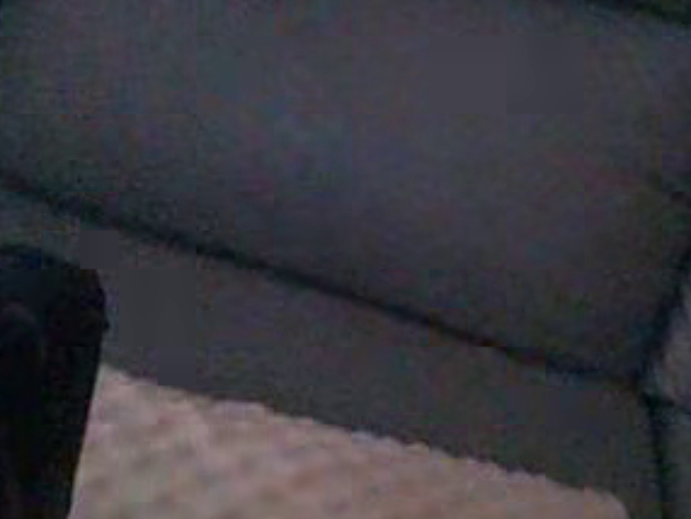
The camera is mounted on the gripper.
Under 140 mm from the camera, point <47, 428>?
yep
Tell me the distance from the viewpoint to point <328, 151>. Give it in mm. A rough figure will do. Digits only.
674
Please compare point <73, 37> and point <687, 510> and say which is nearer to the camera.
point <687, 510>
Could you tell me how far apart point <495, 340> and point <47, 428> really are? Give it in mm. A rough figure will do. Digits only.
615
How far away from the viewer does point <226, 185> sit? Give it in mm. A rough figure will do. Digits only.
685
Estimate how far from the lens point <495, 340> is. Give it in mm. A rough figure will do. Digits only.
684
So how far away from us is point <357, 178> in this picture? Give it in mm. A rough figure will do. Digits only.
673
Distance of point <357, 178> relative to point <687, 510>? Give it in mm. A rough figure will do. Digits only.
294
